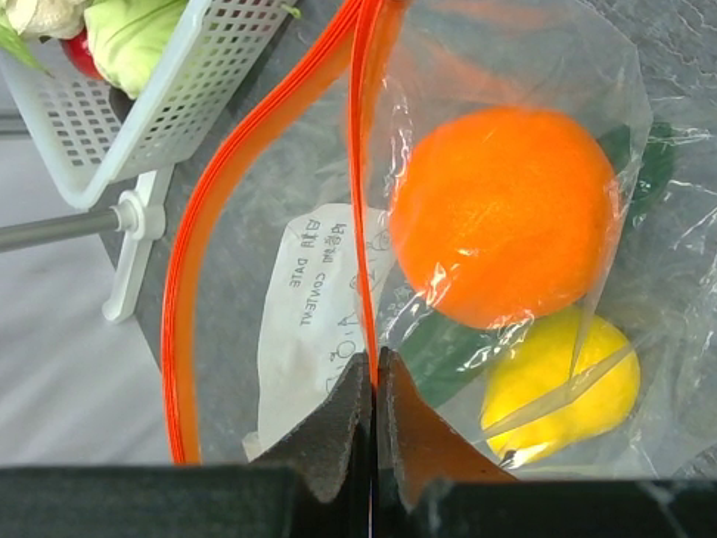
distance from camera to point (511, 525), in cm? 3.2 cm
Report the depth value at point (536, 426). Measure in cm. 24.9 cm
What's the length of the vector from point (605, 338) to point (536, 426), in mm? 51 mm
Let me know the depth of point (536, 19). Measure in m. 0.301 m
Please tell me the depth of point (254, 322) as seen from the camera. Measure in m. 0.555 m
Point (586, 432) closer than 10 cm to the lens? no
